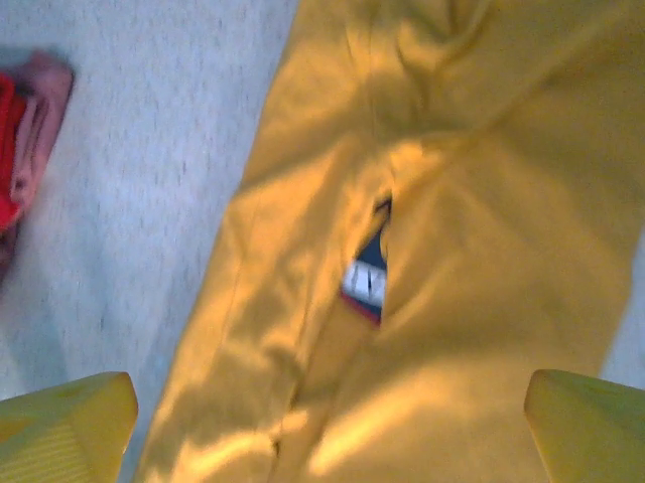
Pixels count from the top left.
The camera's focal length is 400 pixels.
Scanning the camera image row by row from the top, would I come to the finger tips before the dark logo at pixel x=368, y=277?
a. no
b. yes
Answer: a
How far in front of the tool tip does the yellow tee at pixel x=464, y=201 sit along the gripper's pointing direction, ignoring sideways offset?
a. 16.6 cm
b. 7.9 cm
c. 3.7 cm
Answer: a
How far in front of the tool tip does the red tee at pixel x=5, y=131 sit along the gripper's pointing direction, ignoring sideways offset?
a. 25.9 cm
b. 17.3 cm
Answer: a
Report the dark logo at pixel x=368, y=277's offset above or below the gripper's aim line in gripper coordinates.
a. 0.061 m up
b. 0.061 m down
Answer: b
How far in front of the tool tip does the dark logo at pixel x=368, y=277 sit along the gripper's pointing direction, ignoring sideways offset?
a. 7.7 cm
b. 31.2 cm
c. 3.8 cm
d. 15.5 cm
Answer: d
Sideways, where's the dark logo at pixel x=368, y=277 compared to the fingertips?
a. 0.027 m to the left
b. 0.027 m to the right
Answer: b
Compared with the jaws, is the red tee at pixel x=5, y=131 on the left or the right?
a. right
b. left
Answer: b
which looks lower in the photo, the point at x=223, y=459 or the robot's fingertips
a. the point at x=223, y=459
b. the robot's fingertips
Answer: a
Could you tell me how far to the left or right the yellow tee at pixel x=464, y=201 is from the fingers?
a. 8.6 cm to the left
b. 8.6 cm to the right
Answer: b
